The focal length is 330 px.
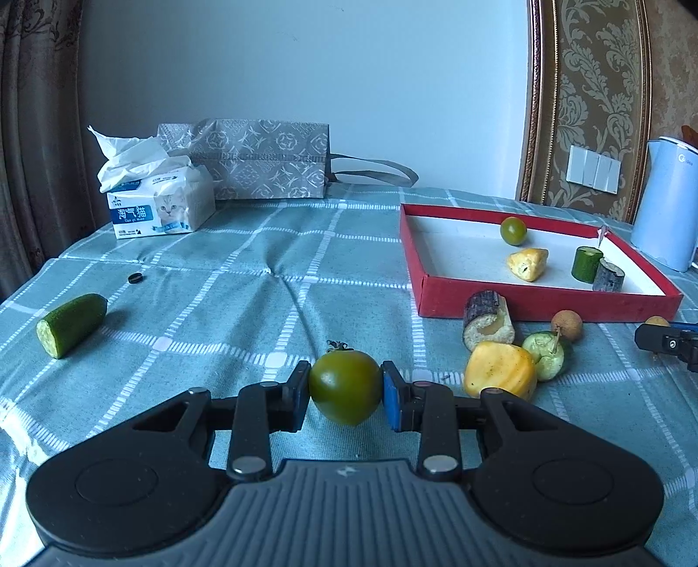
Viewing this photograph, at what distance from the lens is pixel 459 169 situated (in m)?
0.70

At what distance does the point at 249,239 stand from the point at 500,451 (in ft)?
1.14

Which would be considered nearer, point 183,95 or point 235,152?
point 235,152

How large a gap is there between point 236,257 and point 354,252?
0.12 metres

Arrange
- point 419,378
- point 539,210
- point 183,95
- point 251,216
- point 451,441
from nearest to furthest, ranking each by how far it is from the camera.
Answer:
point 451,441 < point 419,378 < point 251,216 < point 539,210 < point 183,95

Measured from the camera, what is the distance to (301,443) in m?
0.15

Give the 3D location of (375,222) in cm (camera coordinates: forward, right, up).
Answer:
(41.4, 3.9, 8.8)

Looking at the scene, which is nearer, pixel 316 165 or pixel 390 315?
pixel 390 315

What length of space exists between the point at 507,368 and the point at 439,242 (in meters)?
0.22

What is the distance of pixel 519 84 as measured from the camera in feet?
1.79

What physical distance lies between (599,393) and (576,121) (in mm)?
689

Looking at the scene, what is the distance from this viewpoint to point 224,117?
69.2cm

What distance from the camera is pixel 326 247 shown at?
341 mm

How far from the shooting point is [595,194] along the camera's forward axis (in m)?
0.61

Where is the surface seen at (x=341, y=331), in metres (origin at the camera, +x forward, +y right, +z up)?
(0.224, -0.003, -0.028)

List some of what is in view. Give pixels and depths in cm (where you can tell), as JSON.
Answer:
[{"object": "tissue pack", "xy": [159, 204], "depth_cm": 34.8}, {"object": "small black ring", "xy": [136, 277]}, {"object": "green tomato", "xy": [346, 387], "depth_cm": 12.7}, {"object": "desk", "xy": [244, 278], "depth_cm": 27.8}, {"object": "patterned grey bag", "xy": [262, 161], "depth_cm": 46.2}]

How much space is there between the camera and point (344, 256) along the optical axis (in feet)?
1.06

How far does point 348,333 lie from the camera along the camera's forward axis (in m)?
0.22
